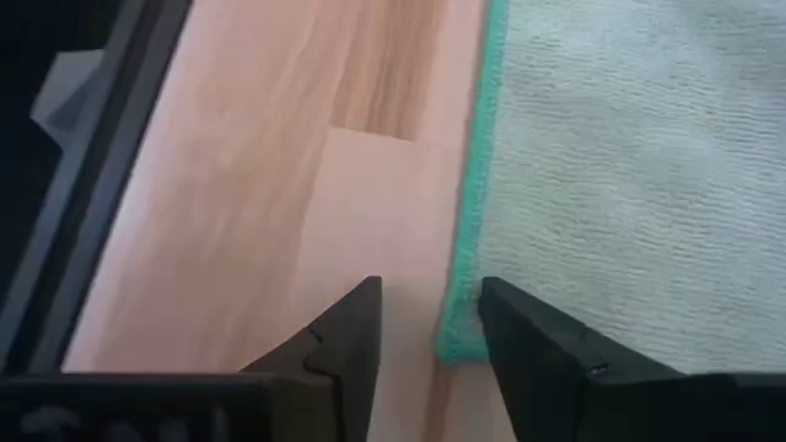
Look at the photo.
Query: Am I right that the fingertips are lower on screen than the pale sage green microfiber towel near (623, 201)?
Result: Yes.
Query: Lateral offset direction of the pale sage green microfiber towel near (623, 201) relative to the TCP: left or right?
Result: It's right for the pale sage green microfiber towel near (623, 201).
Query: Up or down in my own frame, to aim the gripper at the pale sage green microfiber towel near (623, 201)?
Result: To aim directly at the pale sage green microfiber towel near (623, 201), the end effector must shift, in its own frame, up.
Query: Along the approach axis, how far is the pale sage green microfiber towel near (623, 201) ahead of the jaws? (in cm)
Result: About 1.7 centimetres along the axis.
